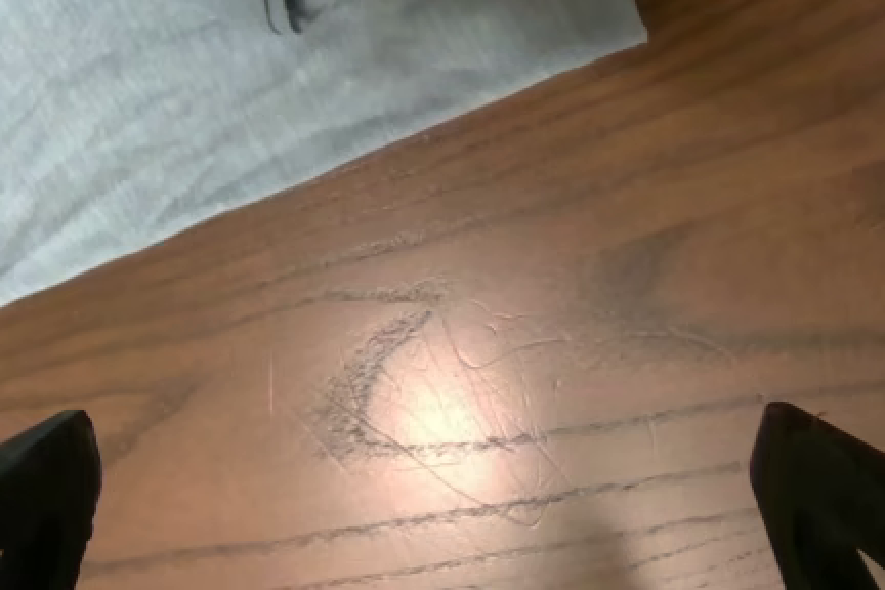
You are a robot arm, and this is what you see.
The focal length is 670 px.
**Question:** Relative to where the hand is now, is the cloth located at x=101, y=37 left or right? Tell me briefly.
**Answer:** From what I can see, left.

**Question:** How far in the gripper's pointing direction does the cloth located at x=101, y=37 lie beyond the fingertips? Tell me briefly.
**Answer:** 13 centimetres ahead.

